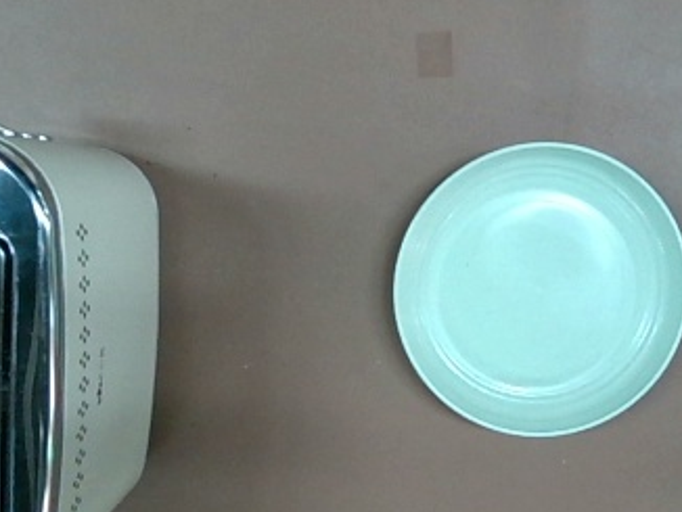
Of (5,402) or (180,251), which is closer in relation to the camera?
(5,402)

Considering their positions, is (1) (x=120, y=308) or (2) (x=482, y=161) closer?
(1) (x=120, y=308)

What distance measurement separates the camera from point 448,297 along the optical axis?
55.3cm

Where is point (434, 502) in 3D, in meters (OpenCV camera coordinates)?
(0.068, 0.179, 0.576)

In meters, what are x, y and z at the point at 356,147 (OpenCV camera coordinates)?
(0.012, -0.074, 0.559)

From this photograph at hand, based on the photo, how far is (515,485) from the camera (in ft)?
1.871

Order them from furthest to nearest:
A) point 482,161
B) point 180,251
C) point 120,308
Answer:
point 180,251
point 482,161
point 120,308

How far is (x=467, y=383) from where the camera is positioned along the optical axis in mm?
553

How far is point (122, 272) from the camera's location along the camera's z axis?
484mm

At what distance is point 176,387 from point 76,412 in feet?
0.518

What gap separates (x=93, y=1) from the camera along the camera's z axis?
22.15 inches

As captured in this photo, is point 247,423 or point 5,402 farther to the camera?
point 247,423

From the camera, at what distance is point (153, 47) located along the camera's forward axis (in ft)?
1.845

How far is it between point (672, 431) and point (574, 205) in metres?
0.180

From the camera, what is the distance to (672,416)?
0.558 m

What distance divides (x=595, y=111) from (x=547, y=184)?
6.1 centimetres

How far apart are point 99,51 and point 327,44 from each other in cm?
15.3

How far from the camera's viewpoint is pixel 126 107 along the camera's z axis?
1.860 feet

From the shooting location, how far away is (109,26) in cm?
56.3

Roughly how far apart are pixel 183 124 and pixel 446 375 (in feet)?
0.814

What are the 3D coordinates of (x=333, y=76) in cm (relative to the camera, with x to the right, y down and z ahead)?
(-0.4, -12.1, 55.6)

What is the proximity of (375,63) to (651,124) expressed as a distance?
7.59 inches

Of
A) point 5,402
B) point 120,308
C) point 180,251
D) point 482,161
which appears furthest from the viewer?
point 180,251
